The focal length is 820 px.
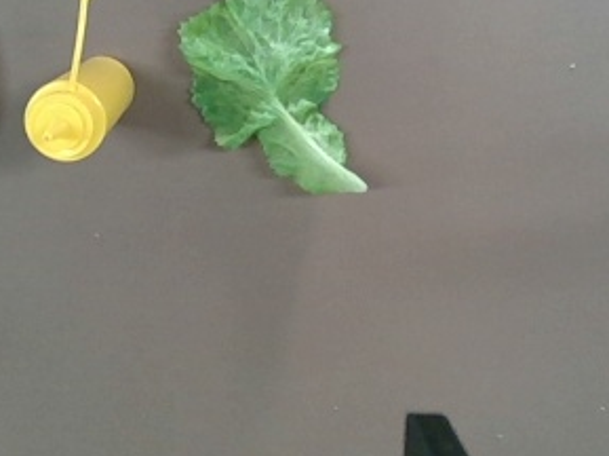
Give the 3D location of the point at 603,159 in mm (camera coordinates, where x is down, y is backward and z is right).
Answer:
(-54, -643, 227)

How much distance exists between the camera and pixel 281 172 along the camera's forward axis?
0.60 meters

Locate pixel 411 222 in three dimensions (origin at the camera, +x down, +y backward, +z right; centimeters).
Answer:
(-0.5, -64.6, 8.2)

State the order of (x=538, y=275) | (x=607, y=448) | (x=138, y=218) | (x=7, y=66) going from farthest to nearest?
(x=607, y=448)
(x=538, y=275)
(x=138, y=218)
(x=7, y=66)

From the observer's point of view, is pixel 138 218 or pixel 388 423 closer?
pixel 138 218

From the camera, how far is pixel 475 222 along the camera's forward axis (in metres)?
0.65

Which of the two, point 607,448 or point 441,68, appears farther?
point 607,448

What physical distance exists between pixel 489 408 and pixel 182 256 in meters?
0.28

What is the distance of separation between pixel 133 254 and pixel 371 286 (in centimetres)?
18.8

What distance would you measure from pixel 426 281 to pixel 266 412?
16.8 cm

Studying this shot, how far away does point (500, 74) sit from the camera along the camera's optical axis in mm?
616

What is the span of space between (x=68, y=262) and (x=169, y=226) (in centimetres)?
8.5

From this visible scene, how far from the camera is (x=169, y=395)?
0.67m

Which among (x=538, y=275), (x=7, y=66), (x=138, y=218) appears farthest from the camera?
(x=538, y=275)

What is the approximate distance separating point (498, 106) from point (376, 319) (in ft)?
0.63

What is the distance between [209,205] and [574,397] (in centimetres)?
33.6

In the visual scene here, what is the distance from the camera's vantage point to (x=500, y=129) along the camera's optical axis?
629mm

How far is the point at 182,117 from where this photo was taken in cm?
60.6

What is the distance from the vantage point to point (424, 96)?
61.7cm

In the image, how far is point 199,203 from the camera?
627mm

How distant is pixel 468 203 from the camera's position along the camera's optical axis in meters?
0.65

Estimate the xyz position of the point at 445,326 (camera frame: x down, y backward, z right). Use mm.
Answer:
(76, -674, 110)
